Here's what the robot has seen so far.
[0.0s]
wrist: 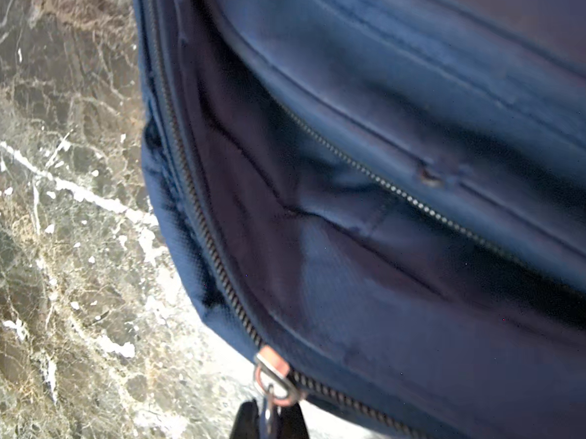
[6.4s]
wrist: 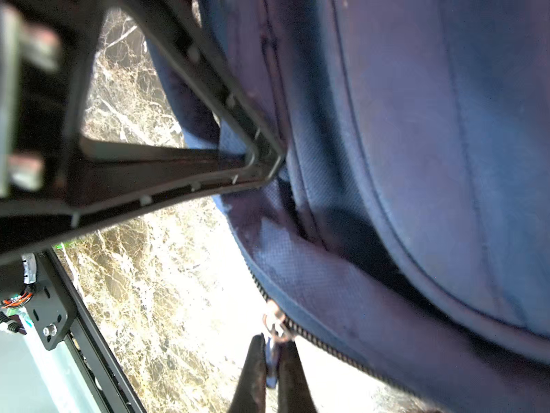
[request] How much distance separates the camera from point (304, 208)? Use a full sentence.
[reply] The camera depth at point (304, 208) is 0.08 m.
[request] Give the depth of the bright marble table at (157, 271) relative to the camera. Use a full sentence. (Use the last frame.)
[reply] The bright marble table at (157, 271) sits 0.21 m from the camera.
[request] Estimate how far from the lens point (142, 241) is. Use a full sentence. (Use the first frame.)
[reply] The range from the camera to point (142, 241) is 0.20 m.
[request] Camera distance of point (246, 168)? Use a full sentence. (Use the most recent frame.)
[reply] Along the camera's viewing axis, point (246, 168) is 0.08 m out.
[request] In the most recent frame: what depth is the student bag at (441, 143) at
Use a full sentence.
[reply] The student bag at (441, 143) lies at roughly 0.07 m from the camera.
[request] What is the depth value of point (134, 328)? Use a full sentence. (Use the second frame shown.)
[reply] Seen from the camera, point (134, 328) lies at a depth of 0.22 m.
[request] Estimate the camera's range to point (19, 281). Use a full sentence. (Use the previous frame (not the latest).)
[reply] The depth of point (19, 281) is 0.23 m.
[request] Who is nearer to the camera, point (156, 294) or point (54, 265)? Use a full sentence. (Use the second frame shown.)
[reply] Between point (156, 294) and point (54, 265), the one closer to the camera is point (156, 294).
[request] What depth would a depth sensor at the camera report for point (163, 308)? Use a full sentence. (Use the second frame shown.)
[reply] Point (163, 308) is at a depth of 0.21 m.
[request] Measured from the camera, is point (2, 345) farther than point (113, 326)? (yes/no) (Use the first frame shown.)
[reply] Yes.
